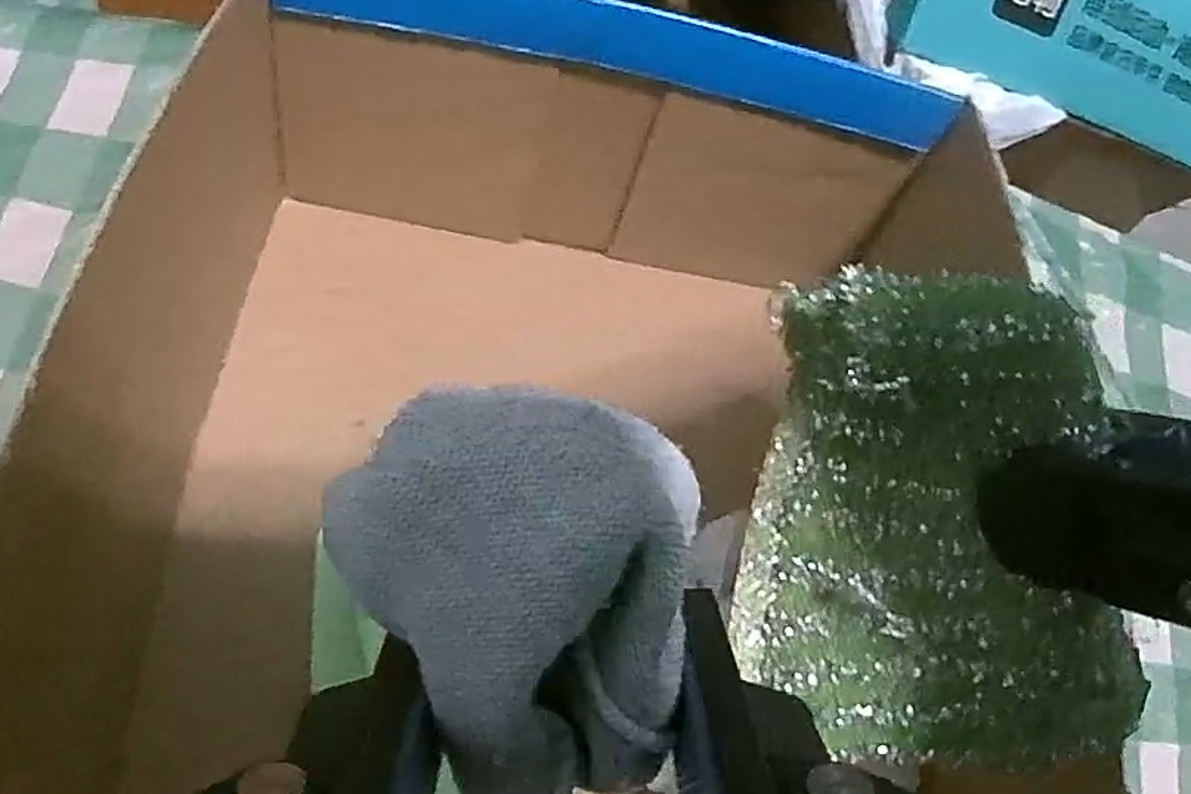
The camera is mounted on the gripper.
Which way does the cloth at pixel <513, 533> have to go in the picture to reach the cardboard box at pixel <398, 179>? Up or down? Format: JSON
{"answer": "up"}
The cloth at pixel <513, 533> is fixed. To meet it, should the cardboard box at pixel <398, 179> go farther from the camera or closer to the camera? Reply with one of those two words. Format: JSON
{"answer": "closer"}
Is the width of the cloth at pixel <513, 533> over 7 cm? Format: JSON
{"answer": false}
